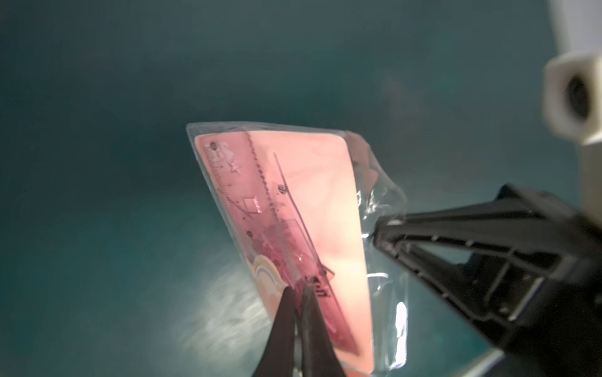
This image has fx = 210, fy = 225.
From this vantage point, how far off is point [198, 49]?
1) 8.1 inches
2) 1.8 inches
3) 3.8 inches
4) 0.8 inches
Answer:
1) 8.1 inches
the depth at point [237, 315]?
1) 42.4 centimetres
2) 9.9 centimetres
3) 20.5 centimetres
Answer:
3) 20.5 centimetres
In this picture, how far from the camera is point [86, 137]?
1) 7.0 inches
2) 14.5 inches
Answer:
1) 7.0 inches
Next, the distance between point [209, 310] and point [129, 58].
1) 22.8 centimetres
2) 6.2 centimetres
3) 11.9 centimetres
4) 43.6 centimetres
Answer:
1) 22.8 centimetres
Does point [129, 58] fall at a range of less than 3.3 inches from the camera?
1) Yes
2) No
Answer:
2) No
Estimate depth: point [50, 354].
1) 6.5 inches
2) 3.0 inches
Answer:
1) 6.5 inches
